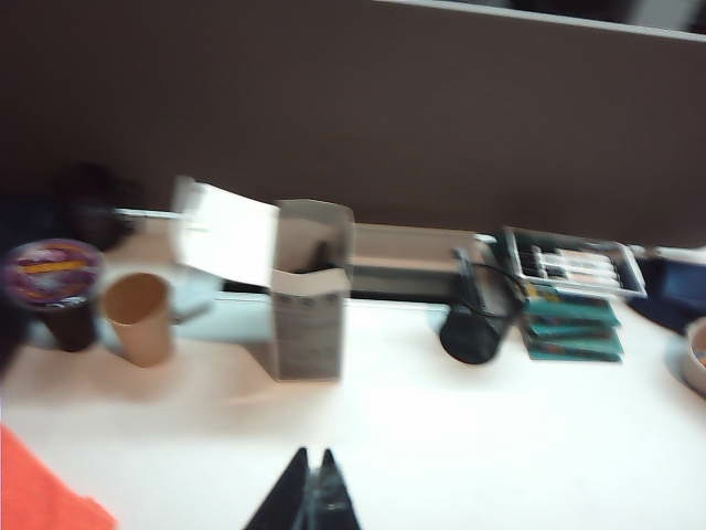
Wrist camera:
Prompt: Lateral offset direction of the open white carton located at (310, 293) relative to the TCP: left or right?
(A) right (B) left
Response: B

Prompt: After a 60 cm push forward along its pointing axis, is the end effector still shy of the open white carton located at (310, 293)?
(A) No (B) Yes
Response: A

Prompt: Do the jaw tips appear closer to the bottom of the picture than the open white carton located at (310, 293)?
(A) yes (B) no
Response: A

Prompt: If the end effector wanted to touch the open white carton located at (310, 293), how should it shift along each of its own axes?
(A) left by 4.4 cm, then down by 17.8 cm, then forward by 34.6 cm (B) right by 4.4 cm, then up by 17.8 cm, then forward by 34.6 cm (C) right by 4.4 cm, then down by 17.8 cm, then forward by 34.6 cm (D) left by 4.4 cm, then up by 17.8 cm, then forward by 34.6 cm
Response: A

